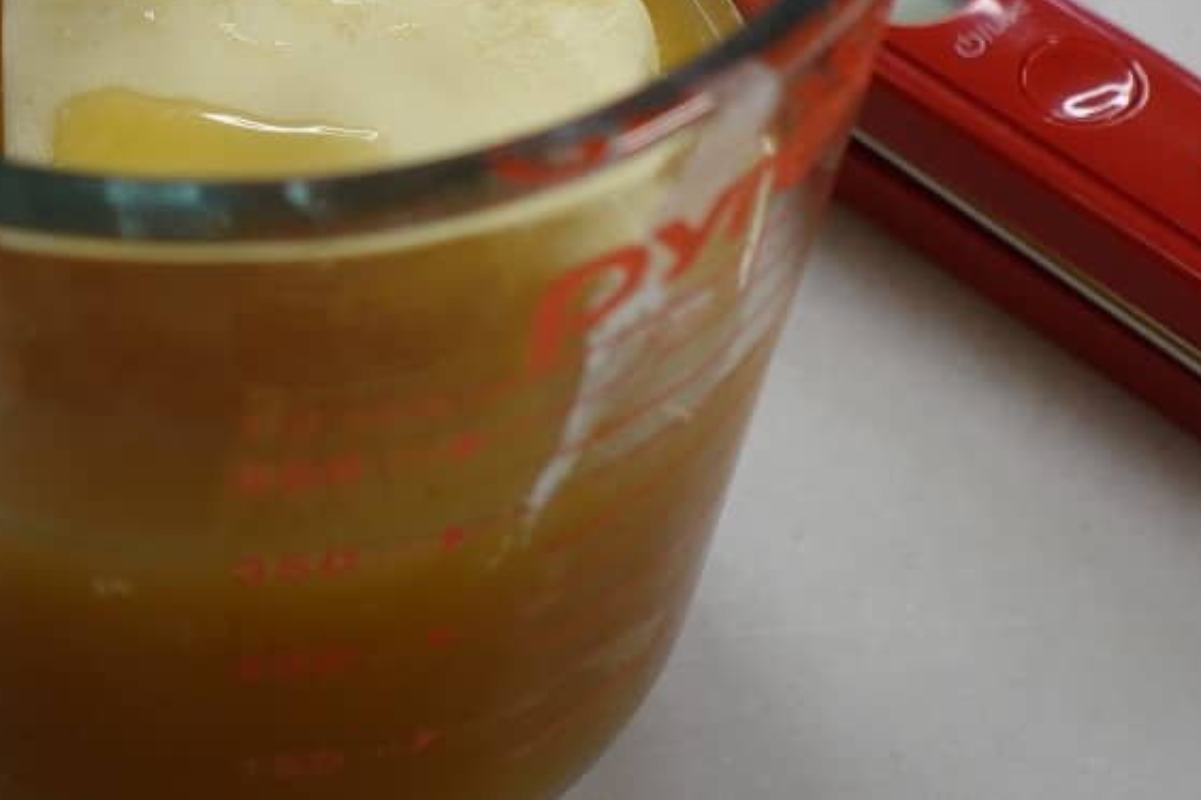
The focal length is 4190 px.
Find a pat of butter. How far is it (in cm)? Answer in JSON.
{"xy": [306, 62], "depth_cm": 39.6}
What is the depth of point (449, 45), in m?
0.396
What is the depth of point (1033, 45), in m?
0.460
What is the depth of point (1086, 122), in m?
0.451
